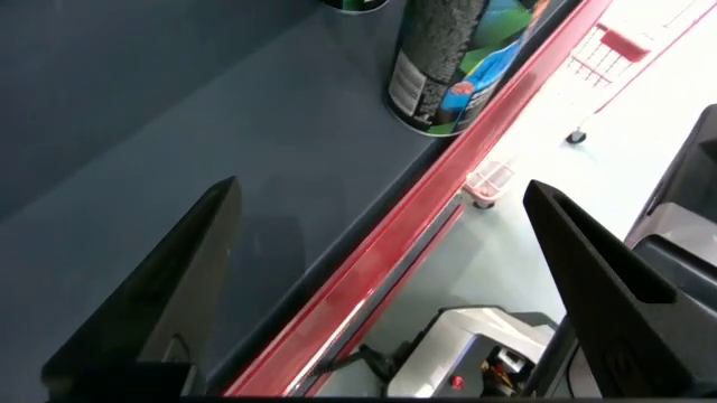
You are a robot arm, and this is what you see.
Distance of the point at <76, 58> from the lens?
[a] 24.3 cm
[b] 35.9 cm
[a]

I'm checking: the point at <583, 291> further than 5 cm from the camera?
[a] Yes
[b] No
[a]

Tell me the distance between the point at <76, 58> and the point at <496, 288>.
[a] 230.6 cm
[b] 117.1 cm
[b]

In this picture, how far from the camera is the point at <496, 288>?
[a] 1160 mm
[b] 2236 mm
[a]

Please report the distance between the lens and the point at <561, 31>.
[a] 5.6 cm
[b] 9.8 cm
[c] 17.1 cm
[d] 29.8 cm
[d]

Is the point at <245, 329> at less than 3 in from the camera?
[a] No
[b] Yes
[a]

